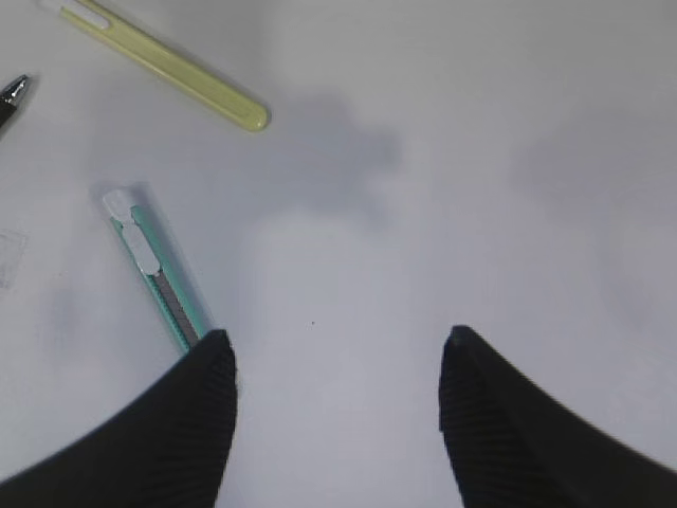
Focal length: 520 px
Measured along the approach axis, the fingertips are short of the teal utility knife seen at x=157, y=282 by 14.1 cm.
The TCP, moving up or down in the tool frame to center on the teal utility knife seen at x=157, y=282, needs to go 6.3 cm down.
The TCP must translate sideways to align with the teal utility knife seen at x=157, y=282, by 9.1 cm left.
